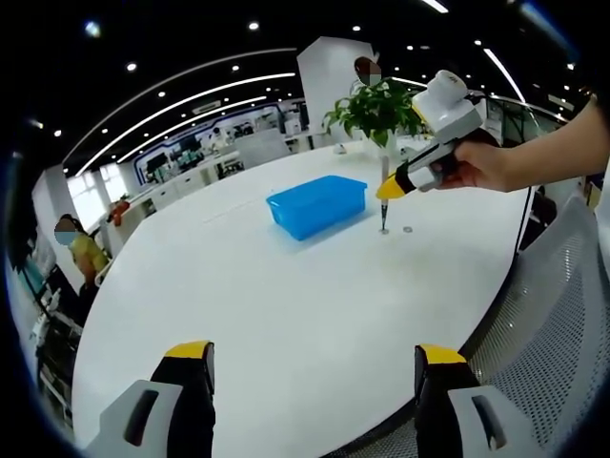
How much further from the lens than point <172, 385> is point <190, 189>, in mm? 2124 millimeters
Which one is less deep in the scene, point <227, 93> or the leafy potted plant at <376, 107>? the leafy potted plant at <376, 107>
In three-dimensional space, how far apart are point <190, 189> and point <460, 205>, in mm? 2767 millimeters
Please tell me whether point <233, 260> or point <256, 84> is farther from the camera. point <256, 84>
